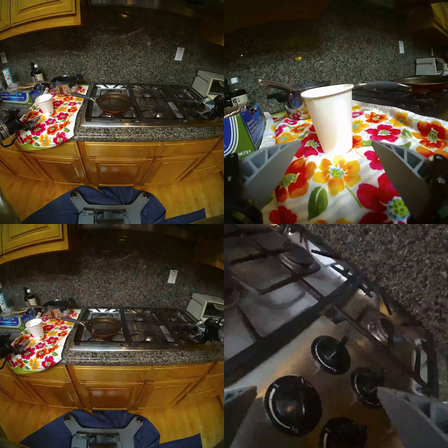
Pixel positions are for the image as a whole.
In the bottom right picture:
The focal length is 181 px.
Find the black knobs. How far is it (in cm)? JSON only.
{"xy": [293, 405], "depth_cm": 19.3}
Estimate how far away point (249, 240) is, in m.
0.331
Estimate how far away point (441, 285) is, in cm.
47.1
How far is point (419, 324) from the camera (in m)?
0.481
